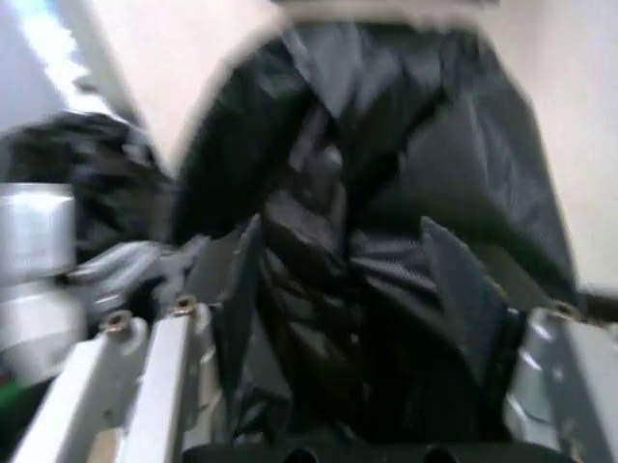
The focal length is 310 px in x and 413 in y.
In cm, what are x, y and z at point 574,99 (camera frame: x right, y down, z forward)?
(30.2, -11.3, 34.7)

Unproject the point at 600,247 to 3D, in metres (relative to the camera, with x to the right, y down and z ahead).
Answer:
(0.406, 0.014, 0.426)

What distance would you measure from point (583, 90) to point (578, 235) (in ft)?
0.56

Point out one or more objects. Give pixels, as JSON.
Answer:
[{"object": "bag", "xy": [348, 213]}]

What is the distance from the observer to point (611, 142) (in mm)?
352

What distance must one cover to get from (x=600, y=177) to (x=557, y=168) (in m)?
0.04

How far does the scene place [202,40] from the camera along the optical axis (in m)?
0.51

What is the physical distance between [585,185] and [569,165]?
0.03 metres

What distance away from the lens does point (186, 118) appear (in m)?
0.63

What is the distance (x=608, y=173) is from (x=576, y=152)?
0.04 metres

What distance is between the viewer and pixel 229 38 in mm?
485

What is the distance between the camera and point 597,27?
303 millimetres

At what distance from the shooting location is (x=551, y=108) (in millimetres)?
361

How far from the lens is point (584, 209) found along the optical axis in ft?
1.33

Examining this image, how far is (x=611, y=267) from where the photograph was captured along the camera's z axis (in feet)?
1.42
